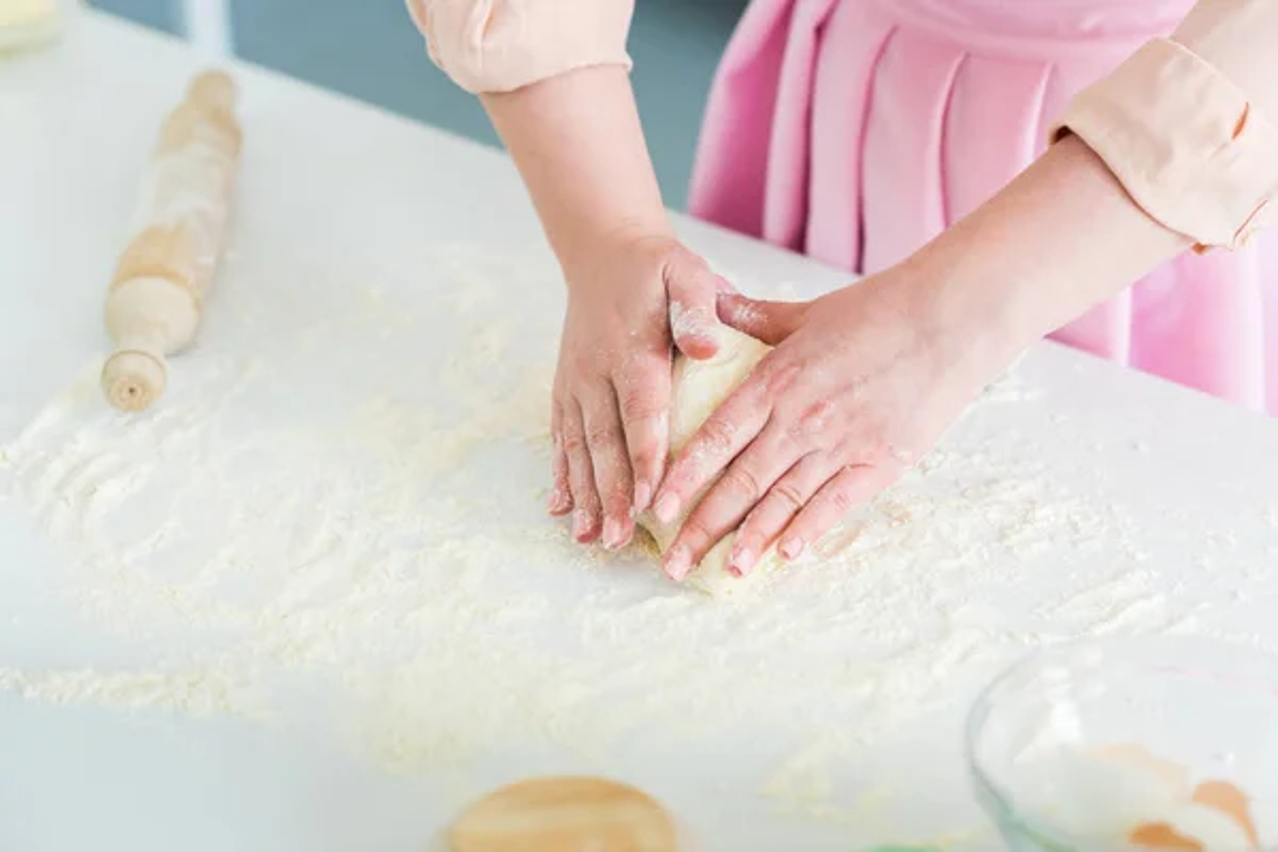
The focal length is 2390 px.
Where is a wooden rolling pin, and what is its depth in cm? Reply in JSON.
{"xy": [171, 246], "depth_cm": 170.7}
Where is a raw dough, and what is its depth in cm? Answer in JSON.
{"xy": [684, 424], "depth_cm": 149.0}
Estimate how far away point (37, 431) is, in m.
1.594
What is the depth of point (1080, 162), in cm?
143.7
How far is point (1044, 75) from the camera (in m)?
1.682
